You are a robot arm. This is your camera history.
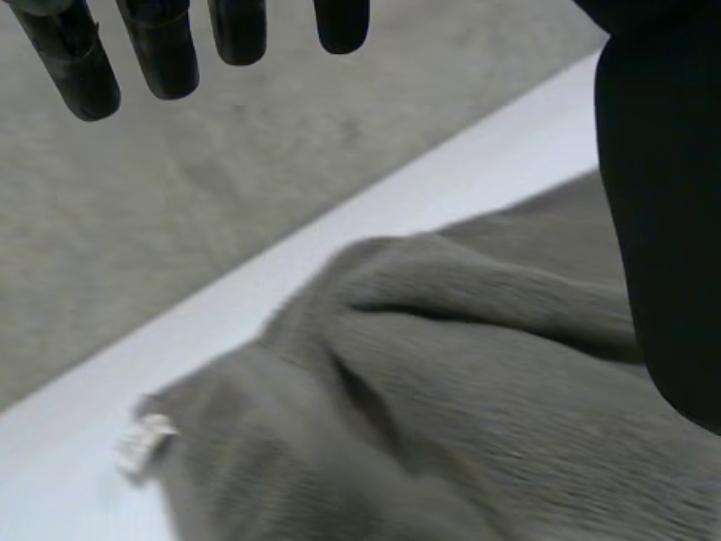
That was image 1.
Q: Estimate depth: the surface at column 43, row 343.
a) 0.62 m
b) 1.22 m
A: a) 0.62 m
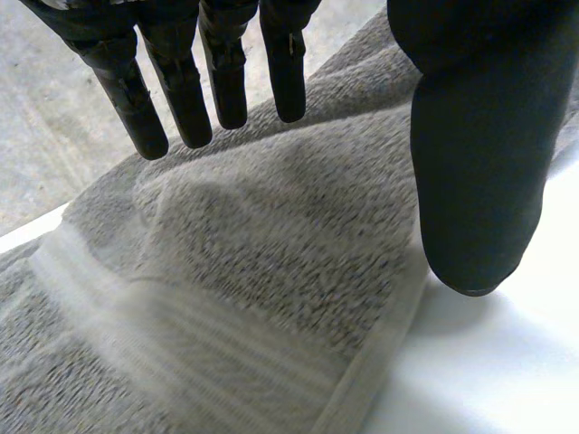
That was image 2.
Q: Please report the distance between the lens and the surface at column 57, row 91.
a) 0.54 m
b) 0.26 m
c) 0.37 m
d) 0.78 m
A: a) 0.54 m
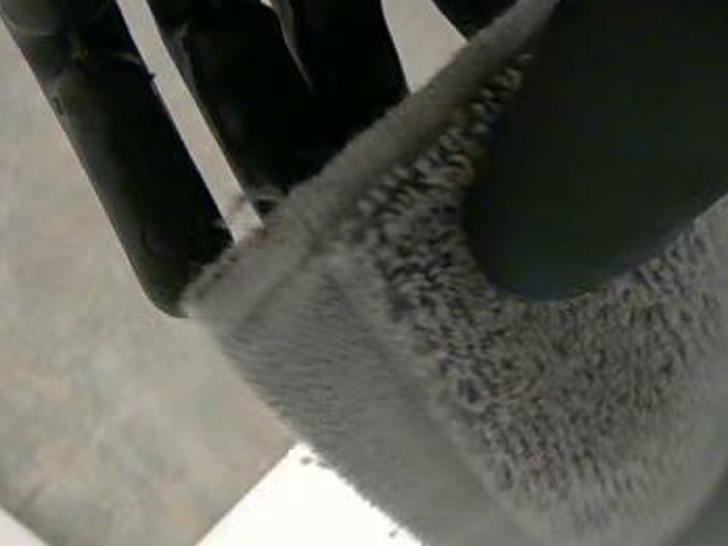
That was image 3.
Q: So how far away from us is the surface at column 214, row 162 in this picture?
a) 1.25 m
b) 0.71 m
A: b) 0.71 m
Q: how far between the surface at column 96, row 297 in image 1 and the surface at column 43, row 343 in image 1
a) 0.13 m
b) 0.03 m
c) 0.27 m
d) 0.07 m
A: d) 0.07 m
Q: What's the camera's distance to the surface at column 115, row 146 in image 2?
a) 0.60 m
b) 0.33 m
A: a) 0.60 m
